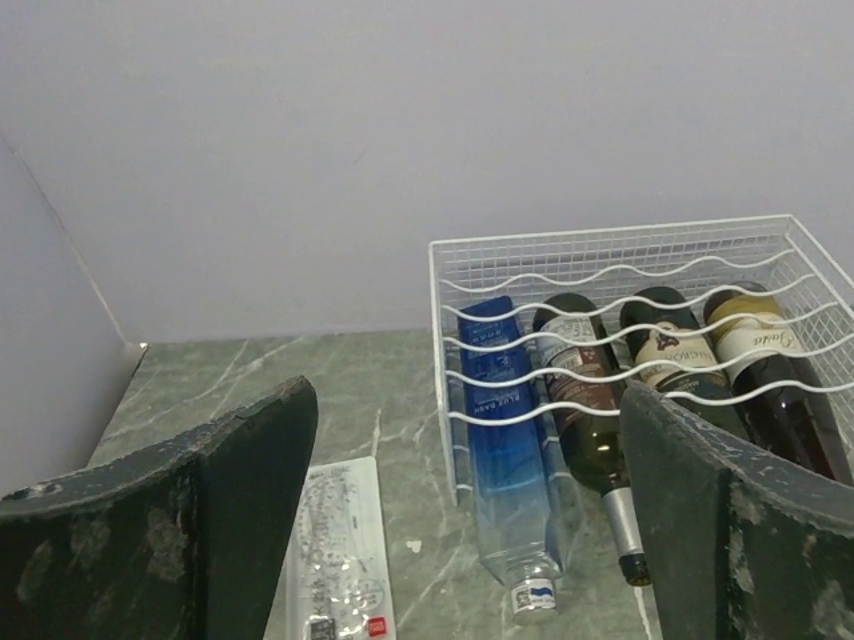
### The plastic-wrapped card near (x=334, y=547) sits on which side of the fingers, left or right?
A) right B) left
B)

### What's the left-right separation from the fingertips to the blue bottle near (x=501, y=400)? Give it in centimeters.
Right 1.3 centimeters

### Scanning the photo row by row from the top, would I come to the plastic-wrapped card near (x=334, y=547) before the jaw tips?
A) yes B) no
B)

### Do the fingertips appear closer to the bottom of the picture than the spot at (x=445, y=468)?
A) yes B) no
B)

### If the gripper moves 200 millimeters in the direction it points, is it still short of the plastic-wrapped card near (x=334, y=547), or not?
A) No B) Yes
A)

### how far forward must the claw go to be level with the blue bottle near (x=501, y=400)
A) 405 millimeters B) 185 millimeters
B)

